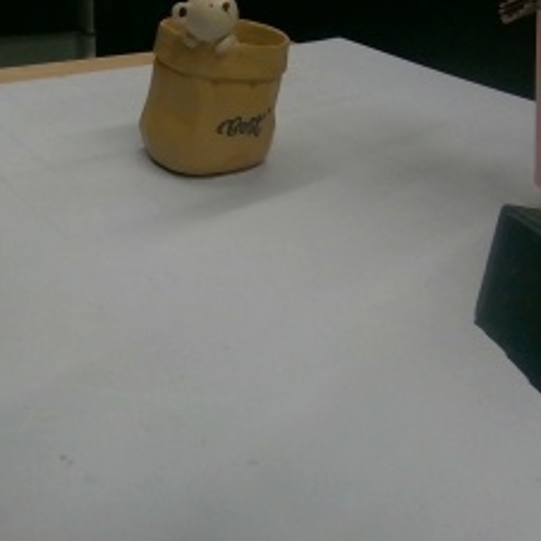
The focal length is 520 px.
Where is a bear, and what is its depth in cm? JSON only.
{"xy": [209, 8], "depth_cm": 25.5}
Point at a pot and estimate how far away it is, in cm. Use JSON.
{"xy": [211, 94], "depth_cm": 28.5}
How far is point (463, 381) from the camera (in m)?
0.201
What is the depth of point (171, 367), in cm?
19.0
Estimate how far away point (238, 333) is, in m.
0.208
